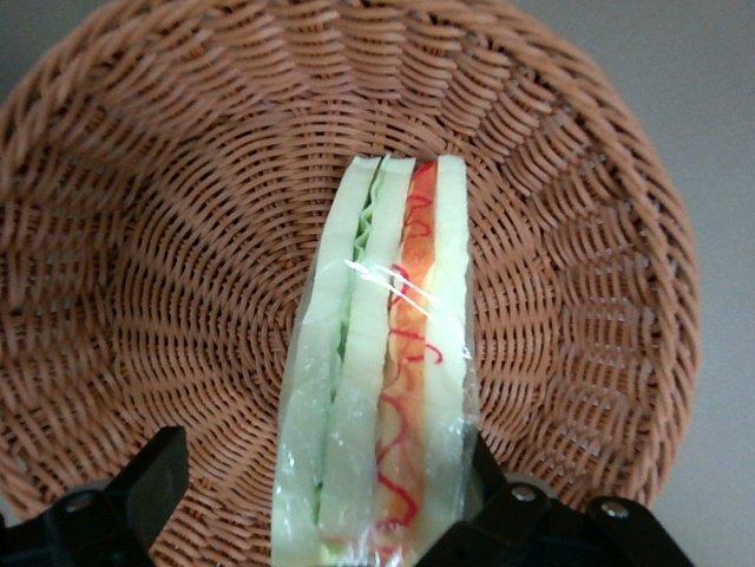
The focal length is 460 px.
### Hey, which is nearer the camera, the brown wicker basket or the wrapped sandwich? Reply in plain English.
Between the brown wicker basket and the wrapped sandwich, the one more in the foreground is the wrapped sandwich.

